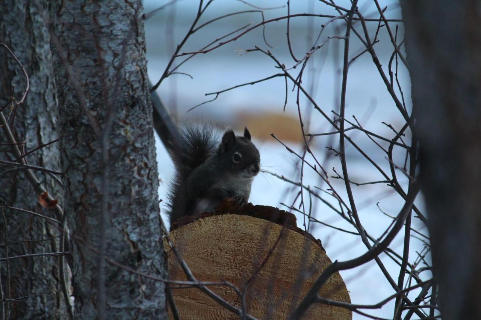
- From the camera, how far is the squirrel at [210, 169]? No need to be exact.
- 1.07 meters
